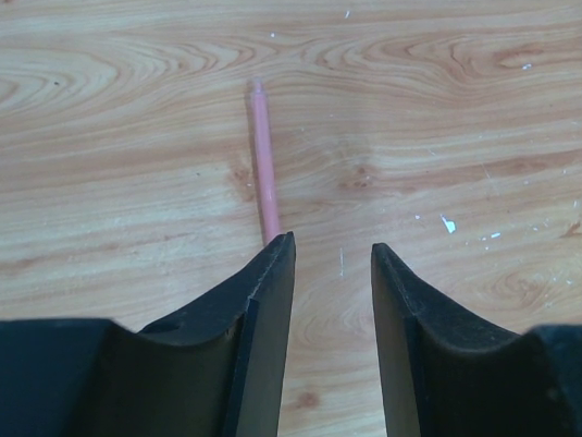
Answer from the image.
the pink pen located at <263, 161> z-depth: 31.7 cm
lateral gap to the pink pen located at <263, 161>: left: 5.4 cm
